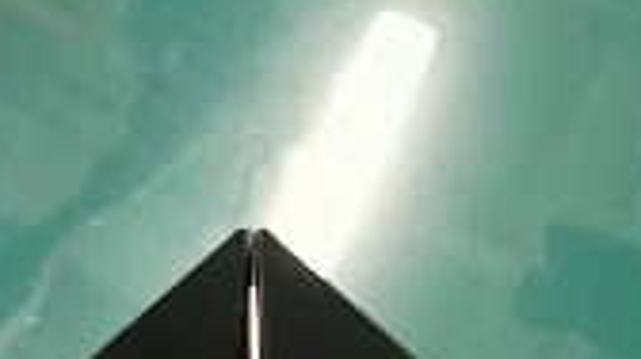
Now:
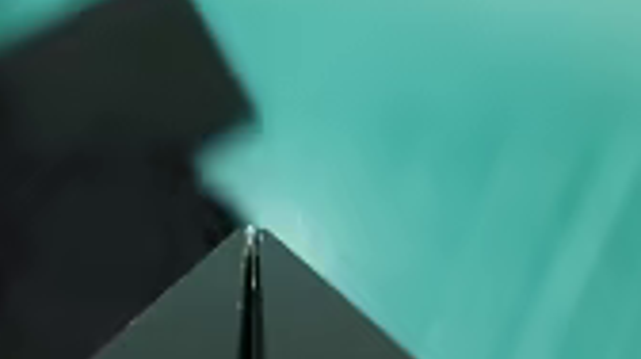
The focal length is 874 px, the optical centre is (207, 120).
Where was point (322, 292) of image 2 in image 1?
on the gripper
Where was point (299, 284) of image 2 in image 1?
on the gripper
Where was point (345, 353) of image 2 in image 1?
on the gripper
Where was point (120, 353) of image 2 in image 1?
on the gripper
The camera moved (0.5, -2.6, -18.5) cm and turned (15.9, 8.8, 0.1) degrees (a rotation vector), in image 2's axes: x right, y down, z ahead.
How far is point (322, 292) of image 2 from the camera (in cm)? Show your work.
Same point in image 1: it moves with the camera, so can't triangulate
Depth by eye ≈ 13.1 cm
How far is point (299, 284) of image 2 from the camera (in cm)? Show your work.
Same point in image 1: it moves with the camera, so can't triangulate
Depth by eye ≈ 13.8 cm
